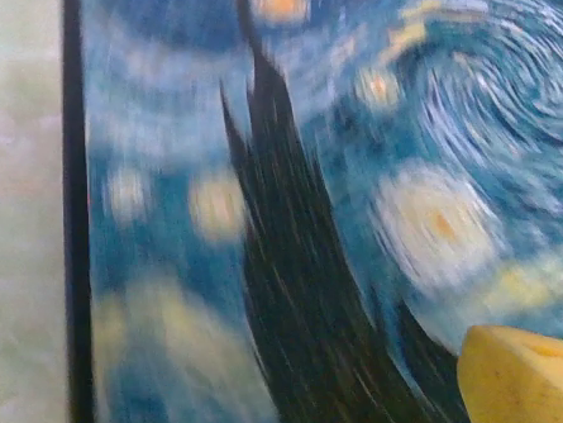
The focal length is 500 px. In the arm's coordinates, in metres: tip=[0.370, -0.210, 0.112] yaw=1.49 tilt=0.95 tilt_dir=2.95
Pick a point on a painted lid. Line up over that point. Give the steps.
Painted lid: pixel (320, 176)
Where the gripper would land: (217, 325)
Gap right in the picture: about 0.024 m
Gap up in the picture: about 0.035 m
Picture right, in the arm's axes = (cos(yaw), sin(yaw)) = (cos(1.49), sin(1.49)) = (0.081, 0.997)
Picture up, in the arm's axes = (-sin(yaw), cos(yaw)) = (-0.997, 0.081)
Move = gap right * picture right + gap up * picture up = 0.024 * (0.081, 0.997) + 0.035 * (-0.997, 0.081) = (-0.033, 0.027) m
New position = tip + move = (0.370, -0.210) + (-0.033, 0.027) = (0.337, -0.183) m
Length of the move = sqrt((-0.033)^2 + 0.027^2) = 0.043 m
Lined up already (within 0.02 m)? 0.043 >= 0.02, so no
